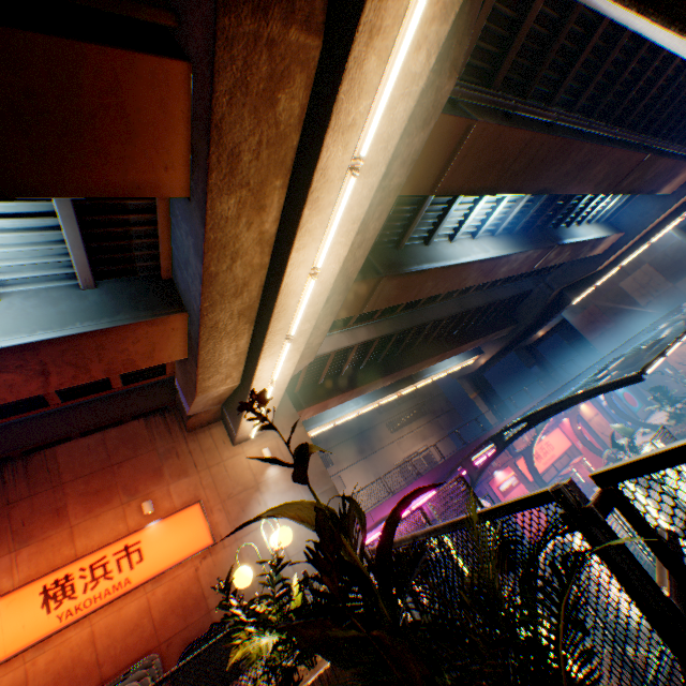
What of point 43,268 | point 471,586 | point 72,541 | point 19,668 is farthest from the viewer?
point 72,541

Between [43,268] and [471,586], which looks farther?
[43,268]

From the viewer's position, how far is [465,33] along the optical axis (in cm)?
581

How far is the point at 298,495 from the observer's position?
14.5m

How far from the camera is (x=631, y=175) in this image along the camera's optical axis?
17.3 metres

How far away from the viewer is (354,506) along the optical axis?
2068mm

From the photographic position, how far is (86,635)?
33.3 feet

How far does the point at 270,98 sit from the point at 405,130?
9.40ft

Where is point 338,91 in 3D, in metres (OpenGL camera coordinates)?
(-0.07, 3.41, -4.66)

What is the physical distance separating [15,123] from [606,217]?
32128 mm

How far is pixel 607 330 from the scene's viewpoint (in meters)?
37.6

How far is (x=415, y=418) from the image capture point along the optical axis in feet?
168

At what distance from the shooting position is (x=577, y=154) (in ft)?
41.6

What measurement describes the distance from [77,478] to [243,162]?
42.6 ft

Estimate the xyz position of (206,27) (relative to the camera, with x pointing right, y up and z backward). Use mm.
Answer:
(-1648, 3807, -4137)

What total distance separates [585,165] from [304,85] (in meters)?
13.9

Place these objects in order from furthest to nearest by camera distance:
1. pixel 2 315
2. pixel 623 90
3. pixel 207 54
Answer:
1. pixel 623 90
2. pixel 2 315
3. pixel 207 54

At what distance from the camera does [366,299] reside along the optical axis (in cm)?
1333

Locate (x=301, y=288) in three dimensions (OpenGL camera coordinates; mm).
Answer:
(-954, 1251, -7926)

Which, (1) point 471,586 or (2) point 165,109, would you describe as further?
(2) point 165,109

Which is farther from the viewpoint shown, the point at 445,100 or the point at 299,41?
the point at 445,100

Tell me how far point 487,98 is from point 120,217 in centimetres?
939

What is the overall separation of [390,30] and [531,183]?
10.6 m
